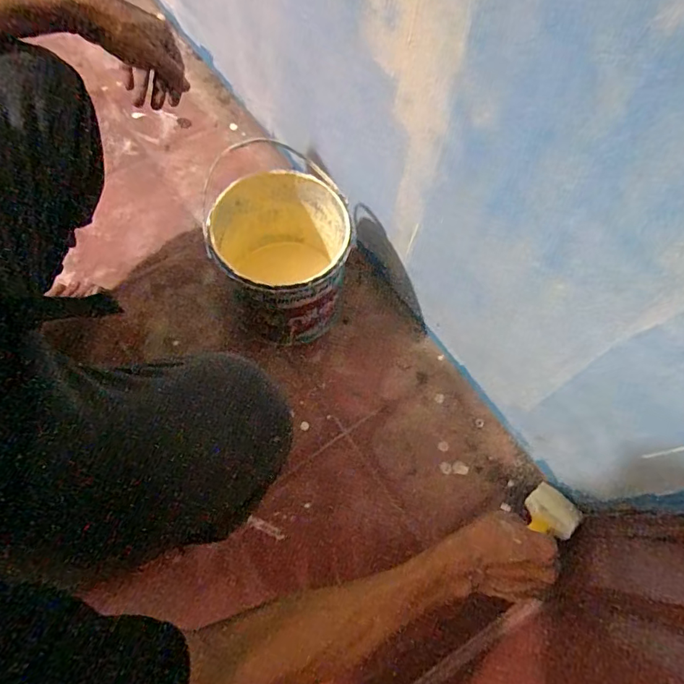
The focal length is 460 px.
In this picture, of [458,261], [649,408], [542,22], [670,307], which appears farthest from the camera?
[458,261]

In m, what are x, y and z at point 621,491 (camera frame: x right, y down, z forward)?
(0.310, 0.166, 0.517)

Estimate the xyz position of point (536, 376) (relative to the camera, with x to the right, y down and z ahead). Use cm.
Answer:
(22.2, 3.9, 53.2)

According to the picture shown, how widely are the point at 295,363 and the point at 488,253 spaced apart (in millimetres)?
317

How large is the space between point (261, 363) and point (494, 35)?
18.55 inches

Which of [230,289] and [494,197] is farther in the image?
[230,289]

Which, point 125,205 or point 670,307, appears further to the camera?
point 125,205

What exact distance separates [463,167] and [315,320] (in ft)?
1.034

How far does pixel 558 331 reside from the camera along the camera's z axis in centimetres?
45.9

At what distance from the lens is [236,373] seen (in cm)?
64.7

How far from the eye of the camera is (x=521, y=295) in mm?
475

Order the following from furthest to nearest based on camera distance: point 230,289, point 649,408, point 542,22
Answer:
point 230,289 > point 649,408 > point 542,22

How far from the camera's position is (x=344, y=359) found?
2.256 feet

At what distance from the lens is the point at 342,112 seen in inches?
22.51

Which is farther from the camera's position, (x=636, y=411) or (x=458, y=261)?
(x=458, y=261)

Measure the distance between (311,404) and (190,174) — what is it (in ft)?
1.388

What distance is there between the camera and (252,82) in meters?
0.726

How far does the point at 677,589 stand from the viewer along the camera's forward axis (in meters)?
0.424

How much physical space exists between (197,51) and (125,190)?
0.300 meters

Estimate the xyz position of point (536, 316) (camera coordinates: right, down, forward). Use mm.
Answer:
(198, -25, 473)

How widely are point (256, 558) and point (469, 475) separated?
0.972 ft

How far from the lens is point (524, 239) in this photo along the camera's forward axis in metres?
0.429

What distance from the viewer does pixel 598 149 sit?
0.321 metres
